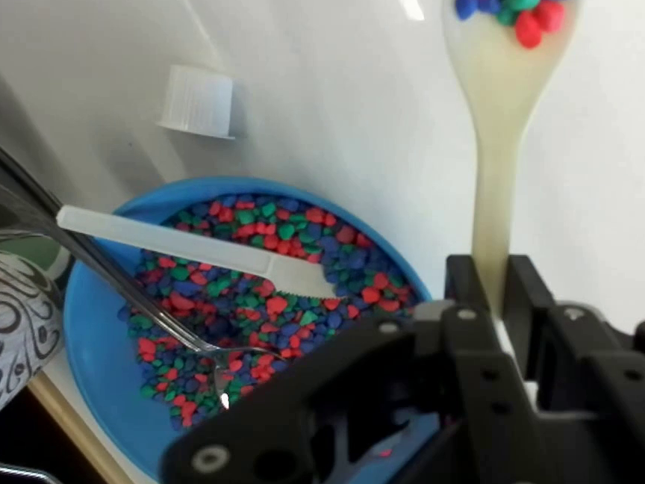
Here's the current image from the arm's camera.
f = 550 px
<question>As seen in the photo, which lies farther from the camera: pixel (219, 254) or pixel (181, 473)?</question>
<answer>Probably pixel (219, 254).</answer>
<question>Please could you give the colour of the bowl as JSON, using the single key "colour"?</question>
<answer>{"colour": "blue"}</answer>
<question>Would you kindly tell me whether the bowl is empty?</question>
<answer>No, it isn't empty.</answer>
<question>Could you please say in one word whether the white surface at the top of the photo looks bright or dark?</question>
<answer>Bright</answer>
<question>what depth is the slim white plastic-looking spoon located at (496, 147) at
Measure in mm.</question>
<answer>About 142 mm.</answer>
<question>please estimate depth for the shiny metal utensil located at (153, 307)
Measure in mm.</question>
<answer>It's roughly 247 mm from the lens.</answer>
